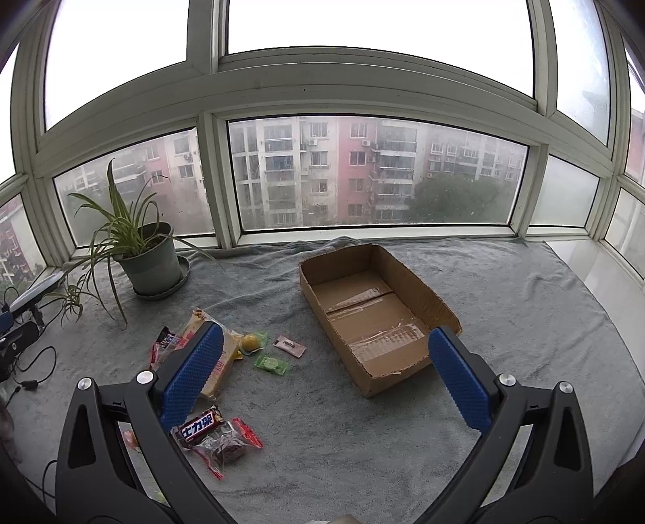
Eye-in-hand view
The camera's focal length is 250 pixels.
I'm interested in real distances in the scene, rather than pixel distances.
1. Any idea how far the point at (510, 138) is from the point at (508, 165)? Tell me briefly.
95 mm or so.
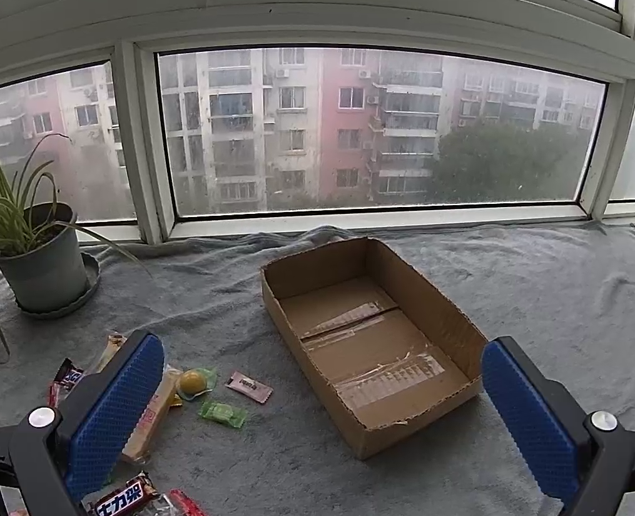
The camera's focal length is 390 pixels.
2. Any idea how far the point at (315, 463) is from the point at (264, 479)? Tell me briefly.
48 mm or so.
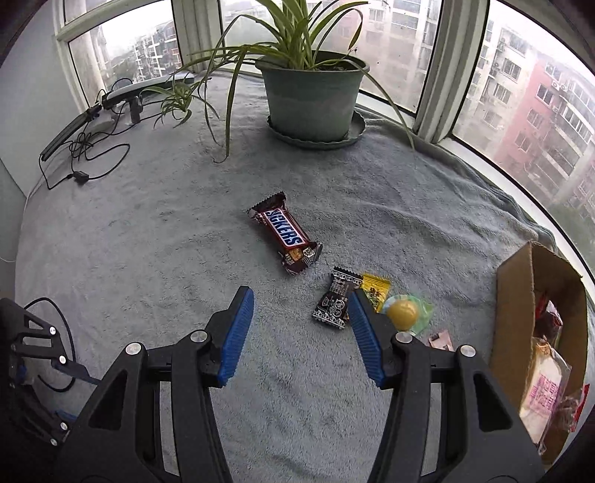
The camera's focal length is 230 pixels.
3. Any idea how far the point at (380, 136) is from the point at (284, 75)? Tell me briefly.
180 mm or so.
